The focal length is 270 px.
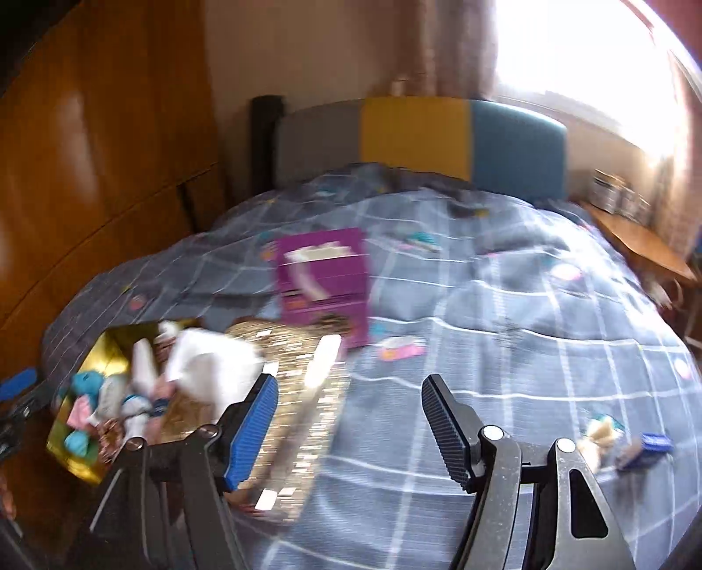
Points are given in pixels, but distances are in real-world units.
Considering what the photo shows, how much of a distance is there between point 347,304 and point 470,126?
80.8 cm

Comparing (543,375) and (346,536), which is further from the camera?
(543,375)

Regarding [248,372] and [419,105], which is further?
[419,105]

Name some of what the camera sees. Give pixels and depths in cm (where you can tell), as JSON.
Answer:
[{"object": "small cream bow", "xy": [600, 434]}, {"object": "little blue box", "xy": [653, 442]}, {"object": "gold tissue box", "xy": [307, 395], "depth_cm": 18.8}]

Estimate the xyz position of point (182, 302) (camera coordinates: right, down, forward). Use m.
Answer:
(-0.337, -0.008, 0.472)

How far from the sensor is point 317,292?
274mm

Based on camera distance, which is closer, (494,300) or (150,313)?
(494,300)

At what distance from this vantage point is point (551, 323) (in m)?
0.330

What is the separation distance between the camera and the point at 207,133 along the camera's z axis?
42.26 inches

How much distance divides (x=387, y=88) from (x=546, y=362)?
113.7 centimetres

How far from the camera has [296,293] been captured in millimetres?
274

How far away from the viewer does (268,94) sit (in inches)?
35.35

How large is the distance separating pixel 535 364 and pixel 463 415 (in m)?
0.303

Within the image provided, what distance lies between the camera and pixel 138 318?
45.8 cm

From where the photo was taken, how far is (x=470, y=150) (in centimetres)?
70.8

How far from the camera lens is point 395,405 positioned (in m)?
0.278

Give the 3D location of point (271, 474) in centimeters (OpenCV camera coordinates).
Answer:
(-4.9, 10.6, 14.2)

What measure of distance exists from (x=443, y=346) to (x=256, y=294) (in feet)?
1.025
